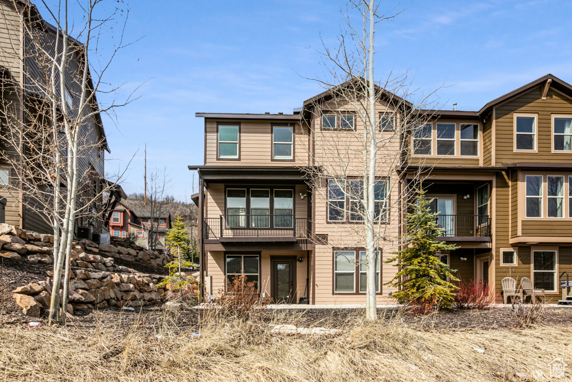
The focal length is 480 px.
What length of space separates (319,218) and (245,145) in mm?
4079

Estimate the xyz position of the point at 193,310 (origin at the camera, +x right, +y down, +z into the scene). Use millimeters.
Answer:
(-2225, 2877, 11508)

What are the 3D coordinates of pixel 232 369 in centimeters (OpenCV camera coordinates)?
(-78, 258, 693)

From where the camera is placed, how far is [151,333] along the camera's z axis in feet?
26.3

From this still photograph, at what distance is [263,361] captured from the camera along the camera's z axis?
23.5 ft

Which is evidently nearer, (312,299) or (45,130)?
(45,130)

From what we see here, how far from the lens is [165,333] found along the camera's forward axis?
313 inches

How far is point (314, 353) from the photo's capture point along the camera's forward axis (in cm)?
752

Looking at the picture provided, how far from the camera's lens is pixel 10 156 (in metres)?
14.9

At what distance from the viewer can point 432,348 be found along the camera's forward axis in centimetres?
822

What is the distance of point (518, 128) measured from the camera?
58.8 feet

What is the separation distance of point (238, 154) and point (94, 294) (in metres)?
8.74

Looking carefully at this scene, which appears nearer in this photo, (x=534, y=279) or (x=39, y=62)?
(x=39, y=62)

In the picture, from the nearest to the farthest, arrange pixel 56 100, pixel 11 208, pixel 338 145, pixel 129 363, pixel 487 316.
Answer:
pixel 129 363
pixel 56 100
pixel 487 316
pixel 11 208
pixel 338 145

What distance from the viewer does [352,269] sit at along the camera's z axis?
17344 millimetres

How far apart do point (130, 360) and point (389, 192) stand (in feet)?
21.8

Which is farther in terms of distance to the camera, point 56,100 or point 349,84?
point 349,84

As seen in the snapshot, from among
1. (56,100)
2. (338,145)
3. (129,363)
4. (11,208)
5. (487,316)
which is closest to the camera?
(129,363)

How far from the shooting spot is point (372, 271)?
10.4 m

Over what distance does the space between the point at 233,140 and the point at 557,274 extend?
1296 cm

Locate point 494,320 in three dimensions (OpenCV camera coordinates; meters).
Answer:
(4.85, 3.00, 11.13)

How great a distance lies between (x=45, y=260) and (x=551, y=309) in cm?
1326

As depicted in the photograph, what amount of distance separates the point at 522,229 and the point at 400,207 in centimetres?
528
